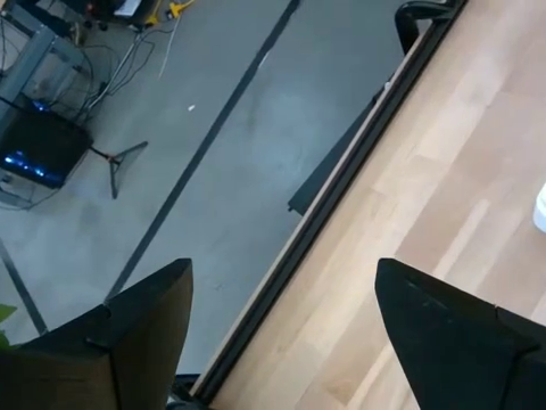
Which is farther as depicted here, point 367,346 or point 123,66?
point 123,66

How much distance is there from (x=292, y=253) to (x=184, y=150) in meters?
1.681

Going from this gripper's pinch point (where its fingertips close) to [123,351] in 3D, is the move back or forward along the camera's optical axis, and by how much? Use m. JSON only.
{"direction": "back", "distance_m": 0.049}

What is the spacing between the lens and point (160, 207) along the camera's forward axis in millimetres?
1997

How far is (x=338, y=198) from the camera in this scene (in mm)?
531

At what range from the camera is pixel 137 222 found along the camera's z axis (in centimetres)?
204.8

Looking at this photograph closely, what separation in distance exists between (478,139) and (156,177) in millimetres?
1879

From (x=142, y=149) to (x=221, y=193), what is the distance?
767 millimetres

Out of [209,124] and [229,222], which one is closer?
[229,222]

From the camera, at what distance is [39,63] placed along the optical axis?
243.2 centimetres

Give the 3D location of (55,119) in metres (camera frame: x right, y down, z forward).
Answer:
(-1.484, -0.586, 2.387)

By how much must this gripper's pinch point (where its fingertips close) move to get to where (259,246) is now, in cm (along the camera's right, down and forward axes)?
(-6.1, 16.2, 150.2)

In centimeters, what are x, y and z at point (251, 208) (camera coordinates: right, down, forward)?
(-10.0, 1.9, 170.4)

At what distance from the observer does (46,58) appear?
2.634 metres

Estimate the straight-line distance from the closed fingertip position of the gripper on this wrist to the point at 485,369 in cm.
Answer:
5.8

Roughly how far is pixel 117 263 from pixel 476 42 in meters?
1.960

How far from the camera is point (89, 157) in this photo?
252.7cm

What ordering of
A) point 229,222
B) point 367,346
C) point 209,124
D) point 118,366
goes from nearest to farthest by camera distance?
1. point 118,366
2. point 367,346
3. point 229,222
4. point 209,124

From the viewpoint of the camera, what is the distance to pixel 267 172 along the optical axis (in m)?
1.738

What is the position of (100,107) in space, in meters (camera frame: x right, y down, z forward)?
(-1.308, -0.738, 2.693)

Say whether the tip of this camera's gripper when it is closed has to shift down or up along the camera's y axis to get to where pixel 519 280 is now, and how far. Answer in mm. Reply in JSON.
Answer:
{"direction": "down", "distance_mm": 59}

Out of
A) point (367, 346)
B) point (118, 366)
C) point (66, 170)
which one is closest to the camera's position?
point (118, 366)

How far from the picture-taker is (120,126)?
8.108 feet

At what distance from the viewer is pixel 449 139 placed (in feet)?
1.607

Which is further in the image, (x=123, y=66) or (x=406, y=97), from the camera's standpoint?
(x=123, y=66)

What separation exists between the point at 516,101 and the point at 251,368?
0.477m

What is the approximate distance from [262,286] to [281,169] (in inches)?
47.96
